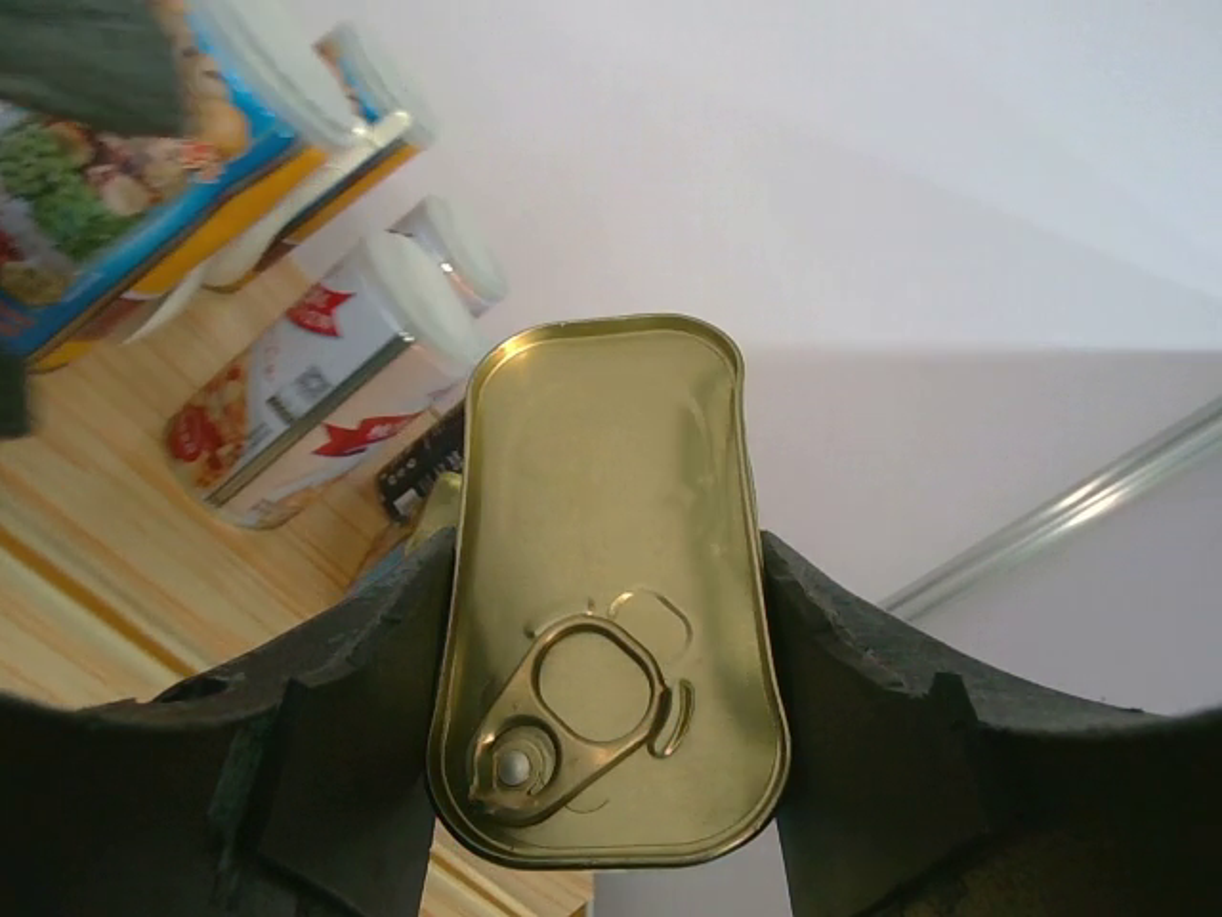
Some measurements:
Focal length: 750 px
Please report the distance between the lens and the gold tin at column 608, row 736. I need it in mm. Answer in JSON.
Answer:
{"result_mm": 109}
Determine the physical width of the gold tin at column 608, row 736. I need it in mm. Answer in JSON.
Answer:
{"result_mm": 50}
